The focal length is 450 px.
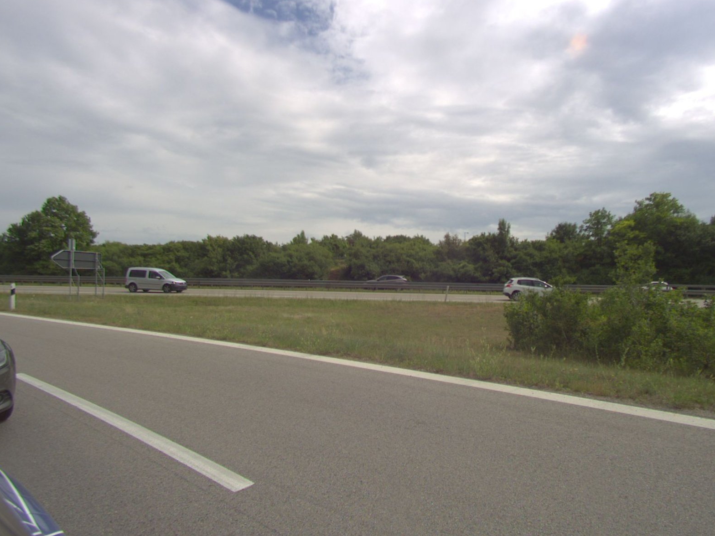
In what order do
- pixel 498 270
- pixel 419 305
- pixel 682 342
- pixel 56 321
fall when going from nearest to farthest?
pixel 682 342 → pixel 56 321 → pixel 419 305 → pixel 498 270

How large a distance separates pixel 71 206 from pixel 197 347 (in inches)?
2892

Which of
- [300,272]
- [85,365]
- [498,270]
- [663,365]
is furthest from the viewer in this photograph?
[300,272]

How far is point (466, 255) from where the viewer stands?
60.5 metres

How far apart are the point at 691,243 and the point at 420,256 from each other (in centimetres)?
3219

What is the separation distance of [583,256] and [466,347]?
48635mm

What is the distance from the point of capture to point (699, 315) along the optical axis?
1196 centimetres

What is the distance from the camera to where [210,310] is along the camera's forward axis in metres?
23.7

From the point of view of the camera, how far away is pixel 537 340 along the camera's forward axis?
13681mm

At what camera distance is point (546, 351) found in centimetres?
1306

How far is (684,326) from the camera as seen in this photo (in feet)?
35.6

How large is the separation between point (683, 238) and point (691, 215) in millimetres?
6892

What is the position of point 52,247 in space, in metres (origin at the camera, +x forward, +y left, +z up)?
(67.20, 43.56, 2.79)

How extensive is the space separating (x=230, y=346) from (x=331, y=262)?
53.0 metres

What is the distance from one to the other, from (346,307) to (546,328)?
1323 cm

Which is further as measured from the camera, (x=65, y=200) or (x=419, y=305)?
(x=65, y=200)

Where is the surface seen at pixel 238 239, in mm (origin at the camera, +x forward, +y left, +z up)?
(64995, 16639, 3910)

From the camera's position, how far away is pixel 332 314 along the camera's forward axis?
22.6 m

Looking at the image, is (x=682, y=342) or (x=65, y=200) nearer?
(x=682, y=342)

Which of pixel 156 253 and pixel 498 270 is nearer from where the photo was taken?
pixel 498 270

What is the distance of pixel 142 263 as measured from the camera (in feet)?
210

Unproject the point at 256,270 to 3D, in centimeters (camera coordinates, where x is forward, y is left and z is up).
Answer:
(6070, 1318, -30)

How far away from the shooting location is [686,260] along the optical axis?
52651 mm
